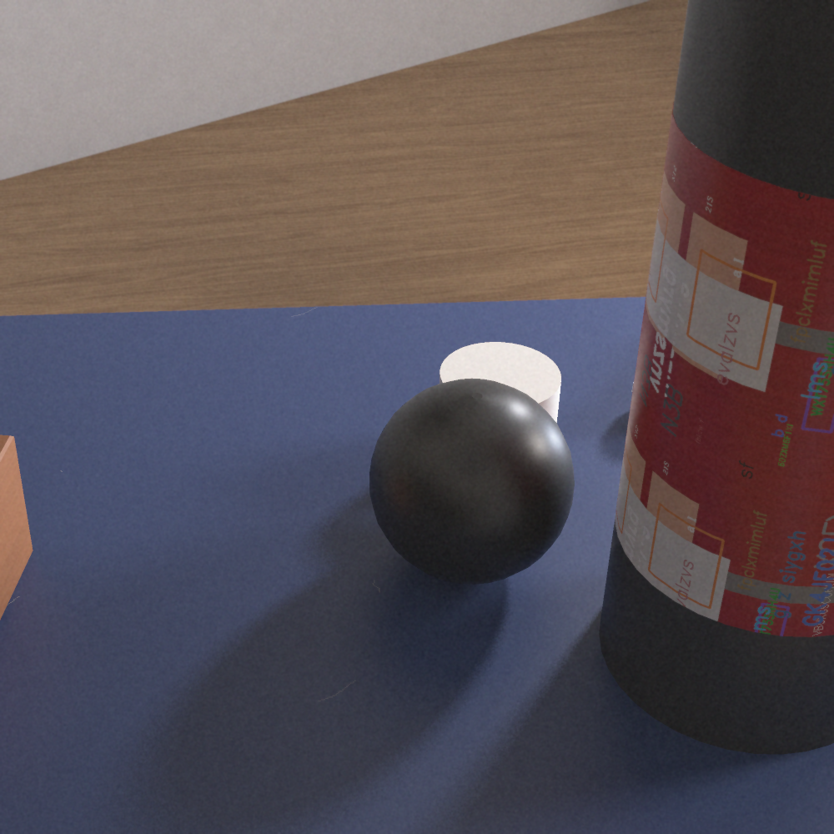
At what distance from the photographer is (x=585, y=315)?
52.2 cm

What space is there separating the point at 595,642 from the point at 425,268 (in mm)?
3118

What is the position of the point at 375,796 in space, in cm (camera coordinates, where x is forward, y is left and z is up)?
(33.5, 1.0, -9.0)

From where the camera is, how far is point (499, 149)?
4.058 m

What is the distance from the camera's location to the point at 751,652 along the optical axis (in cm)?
33.1

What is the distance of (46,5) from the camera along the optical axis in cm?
365.1

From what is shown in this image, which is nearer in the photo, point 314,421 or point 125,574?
point 125,574

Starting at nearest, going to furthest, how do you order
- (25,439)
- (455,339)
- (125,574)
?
(125,574) → (25,439) → (455,339)

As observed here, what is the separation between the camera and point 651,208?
12.396ft

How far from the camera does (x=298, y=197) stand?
3768mm

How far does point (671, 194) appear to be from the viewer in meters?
0.298

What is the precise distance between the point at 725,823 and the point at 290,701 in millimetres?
111

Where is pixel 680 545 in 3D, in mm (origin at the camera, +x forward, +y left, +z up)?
(327, -61, -30)

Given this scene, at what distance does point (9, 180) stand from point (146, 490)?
3580 millimetres

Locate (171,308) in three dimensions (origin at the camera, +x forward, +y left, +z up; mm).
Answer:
(3275, 571, 253)

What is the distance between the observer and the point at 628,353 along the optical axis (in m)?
0.502

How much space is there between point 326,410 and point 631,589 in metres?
0.150

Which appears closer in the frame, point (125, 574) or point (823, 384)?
point (823, 384)

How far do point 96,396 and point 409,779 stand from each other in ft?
0.628

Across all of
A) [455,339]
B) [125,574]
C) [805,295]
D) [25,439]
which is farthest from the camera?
[455,339]

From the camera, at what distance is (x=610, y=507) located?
0.429 m

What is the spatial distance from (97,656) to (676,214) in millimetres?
189
